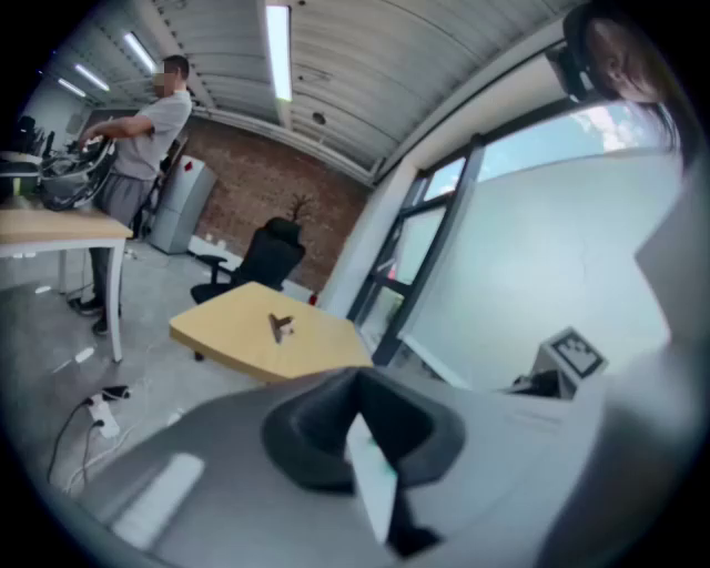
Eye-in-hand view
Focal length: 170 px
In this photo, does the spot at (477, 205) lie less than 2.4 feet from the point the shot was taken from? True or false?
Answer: false
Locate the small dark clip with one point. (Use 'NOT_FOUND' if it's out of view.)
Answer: (280, 325)
